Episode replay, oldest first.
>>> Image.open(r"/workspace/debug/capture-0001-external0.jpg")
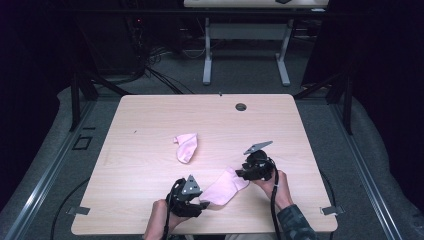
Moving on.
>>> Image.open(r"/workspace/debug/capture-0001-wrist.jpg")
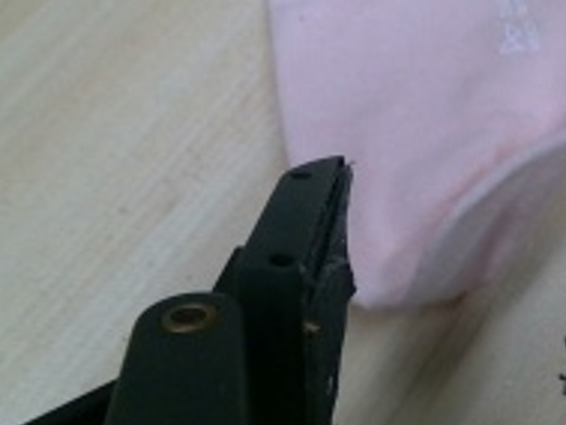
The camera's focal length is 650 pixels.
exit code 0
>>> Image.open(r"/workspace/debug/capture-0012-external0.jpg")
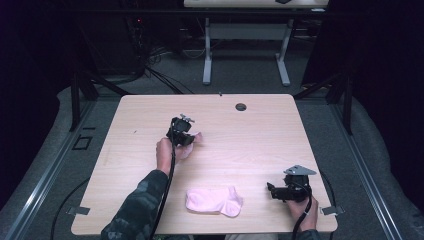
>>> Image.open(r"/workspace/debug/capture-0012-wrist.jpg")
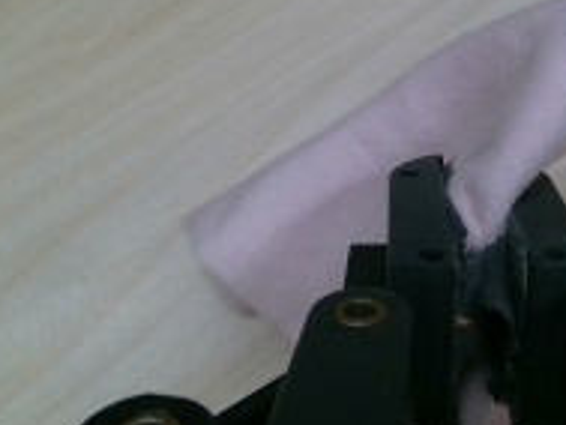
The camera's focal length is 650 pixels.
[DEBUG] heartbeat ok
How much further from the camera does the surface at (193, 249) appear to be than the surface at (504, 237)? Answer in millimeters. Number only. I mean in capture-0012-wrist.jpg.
69

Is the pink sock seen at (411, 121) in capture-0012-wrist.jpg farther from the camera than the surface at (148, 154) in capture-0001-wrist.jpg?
No.

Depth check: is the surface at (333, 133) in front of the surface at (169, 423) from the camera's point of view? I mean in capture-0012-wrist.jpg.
No.

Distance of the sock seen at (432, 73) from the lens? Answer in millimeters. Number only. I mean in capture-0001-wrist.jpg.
154

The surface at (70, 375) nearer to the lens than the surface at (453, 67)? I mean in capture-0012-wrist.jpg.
No.

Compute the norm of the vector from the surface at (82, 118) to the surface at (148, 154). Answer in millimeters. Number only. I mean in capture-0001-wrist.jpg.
19

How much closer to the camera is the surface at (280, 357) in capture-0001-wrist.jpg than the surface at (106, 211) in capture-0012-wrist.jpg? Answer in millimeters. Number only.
89

